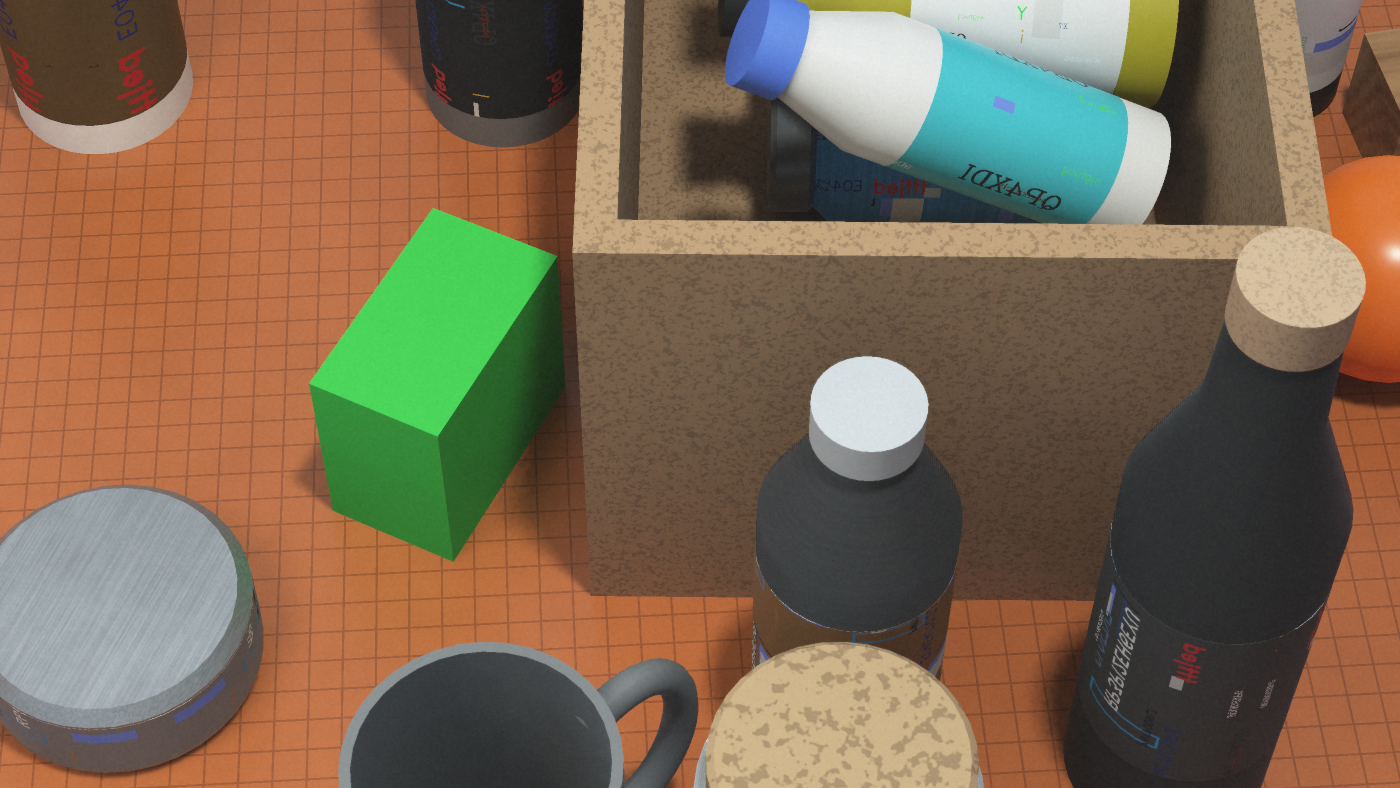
* **the bottle at x=858, y=524 camera distance (millimetres):** 721
* **the surface at x=1311, y=53 camera distance (millimetres):** 954
* **the can at x=124, y=628 camera distance (millimetres):** 818
* **the block at x=440, y=383 camera distance (millimetres):** 830
* **the surface at x=134, y=108 camera distance (millimetres):** 960
* **the surface at x=292, y=230 camera distance (millimetres):** 953
